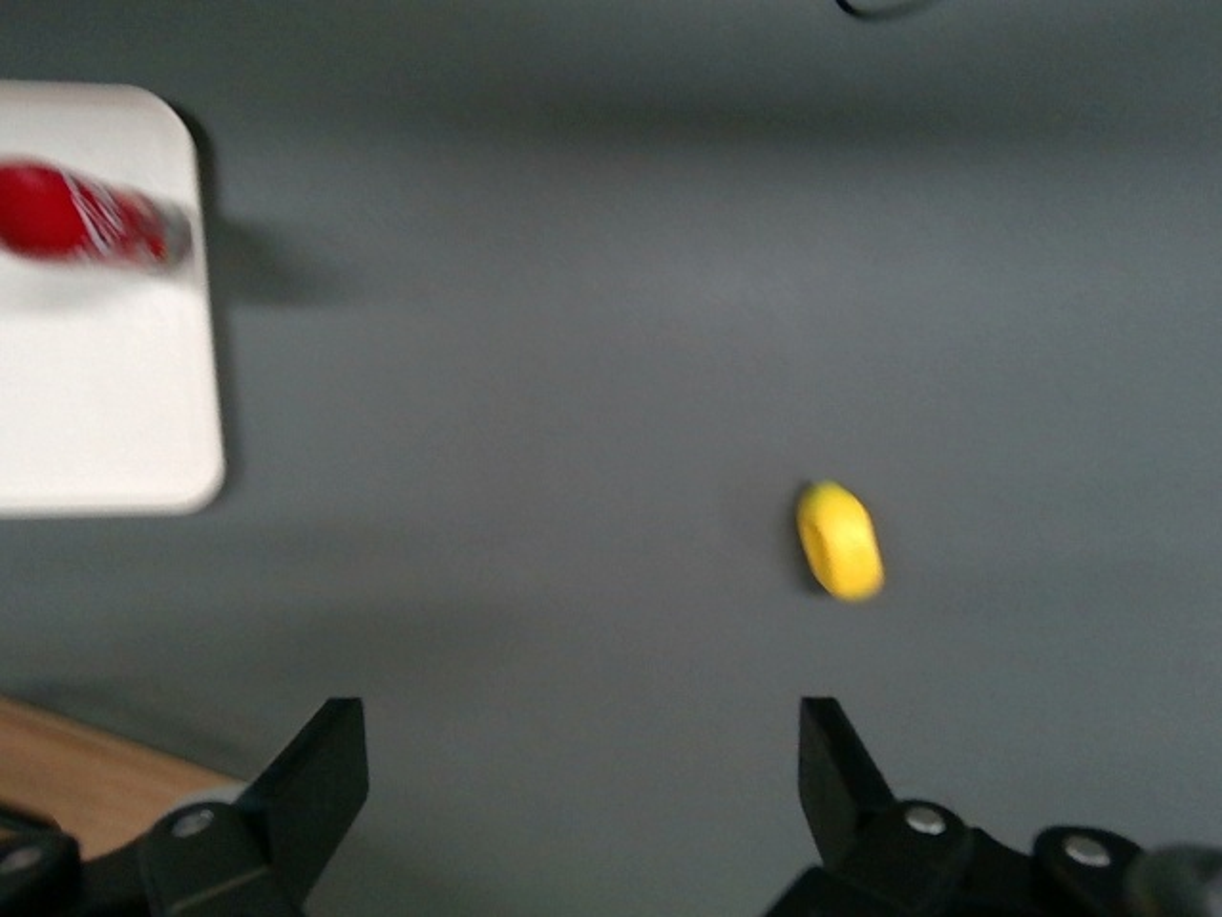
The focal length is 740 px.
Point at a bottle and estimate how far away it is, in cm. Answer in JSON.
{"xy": [81, 214], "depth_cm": 37.5}
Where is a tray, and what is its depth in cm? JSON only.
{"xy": [115, 383], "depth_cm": 47.7}
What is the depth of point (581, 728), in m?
0.56
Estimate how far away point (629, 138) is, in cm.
49.2
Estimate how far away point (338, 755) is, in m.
0.13
